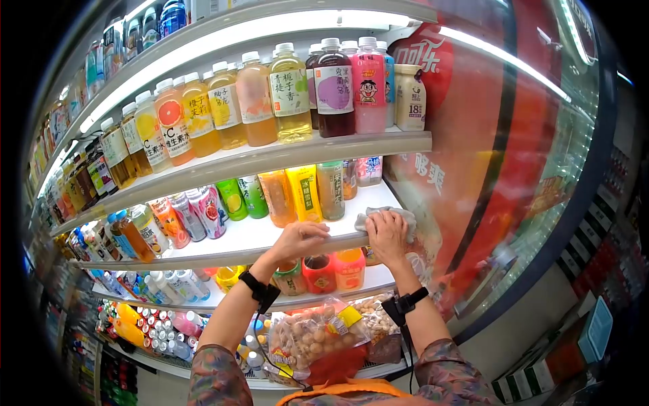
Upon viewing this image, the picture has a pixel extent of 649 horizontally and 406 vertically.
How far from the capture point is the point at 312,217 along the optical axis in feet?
1.609

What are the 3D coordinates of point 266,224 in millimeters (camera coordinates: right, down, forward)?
(-218, 51, 599)

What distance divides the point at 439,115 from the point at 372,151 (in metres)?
0.162

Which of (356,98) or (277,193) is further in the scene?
(277,193)

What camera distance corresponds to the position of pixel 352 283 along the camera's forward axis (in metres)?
0.626

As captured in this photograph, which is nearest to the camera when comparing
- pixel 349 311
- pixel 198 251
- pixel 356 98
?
pixel 356 98

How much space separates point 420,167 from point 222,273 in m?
0.638

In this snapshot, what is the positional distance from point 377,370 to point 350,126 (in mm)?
846

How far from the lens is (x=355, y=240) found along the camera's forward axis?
19.70 inches

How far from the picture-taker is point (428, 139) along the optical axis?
1.179 ft

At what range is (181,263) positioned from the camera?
43.9 centimetres

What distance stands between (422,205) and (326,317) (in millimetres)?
418

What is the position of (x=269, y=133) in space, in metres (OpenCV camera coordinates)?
(-0.127, -0.136, 0.349)

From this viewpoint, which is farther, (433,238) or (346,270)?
(346,270)

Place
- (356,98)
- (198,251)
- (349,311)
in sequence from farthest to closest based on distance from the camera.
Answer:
(349,311) > (198,251) > (356,98)

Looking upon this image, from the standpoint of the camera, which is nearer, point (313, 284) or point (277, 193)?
point (277, 193)

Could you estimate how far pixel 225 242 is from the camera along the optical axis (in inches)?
18.87

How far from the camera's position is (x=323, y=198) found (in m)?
0.488

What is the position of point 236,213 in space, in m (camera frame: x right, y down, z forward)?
(-0.285, 0.015, 0.529)

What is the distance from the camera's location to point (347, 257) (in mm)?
574

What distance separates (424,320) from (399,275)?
0.359 feet

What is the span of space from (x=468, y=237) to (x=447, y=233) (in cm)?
11.0

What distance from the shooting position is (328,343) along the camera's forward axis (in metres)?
0.518
